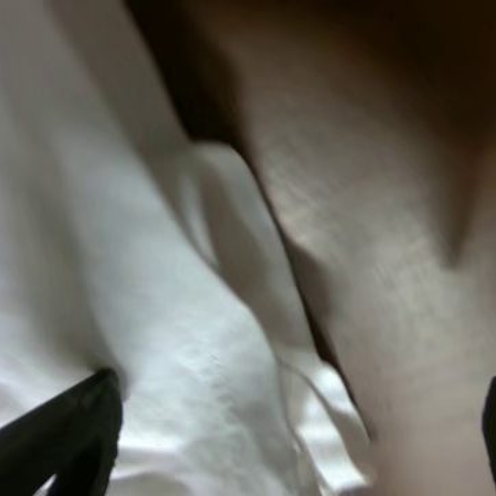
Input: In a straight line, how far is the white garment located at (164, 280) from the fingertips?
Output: Around 0.043 metres, I'd say.
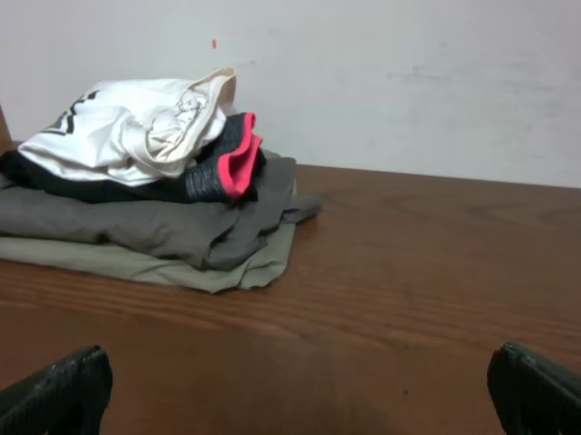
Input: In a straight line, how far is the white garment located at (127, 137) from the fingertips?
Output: Around 0.358 metres, I'd say.
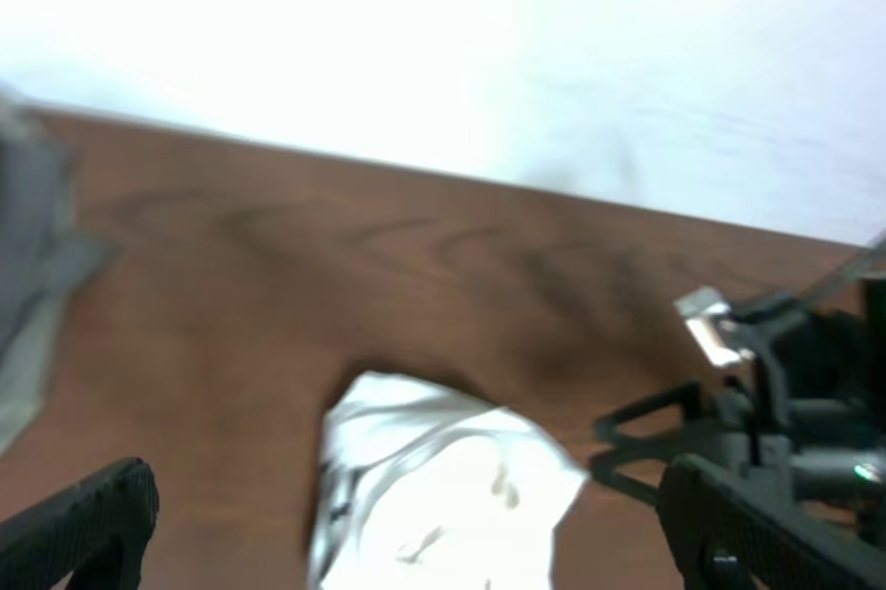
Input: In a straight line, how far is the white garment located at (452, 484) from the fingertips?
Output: Around 0.297 metres, I'd say.
